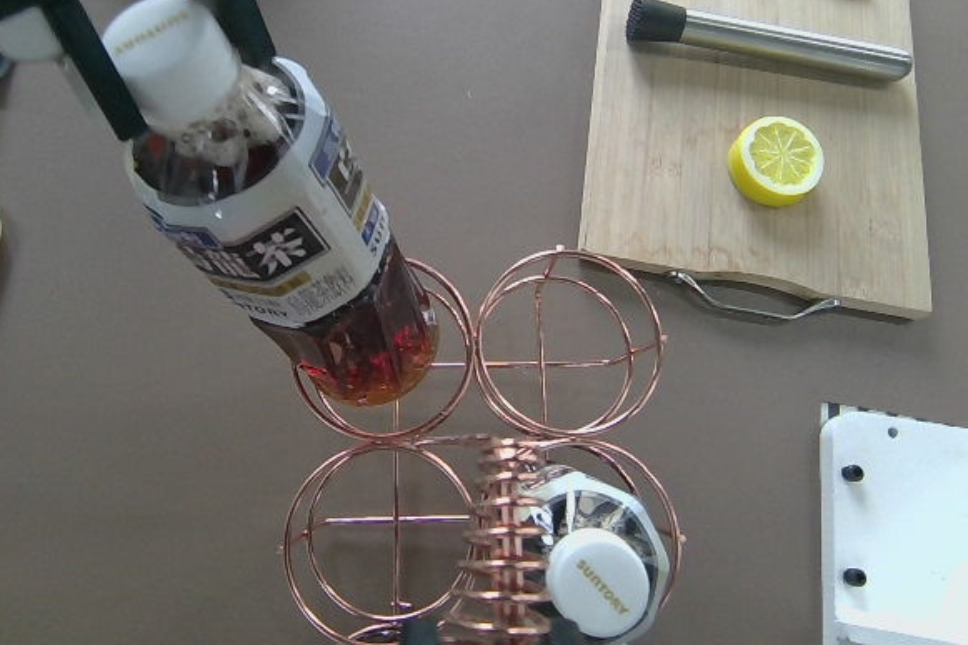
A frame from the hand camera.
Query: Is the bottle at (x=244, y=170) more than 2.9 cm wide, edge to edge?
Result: yes
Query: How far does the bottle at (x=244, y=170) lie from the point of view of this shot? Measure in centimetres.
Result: 24.3
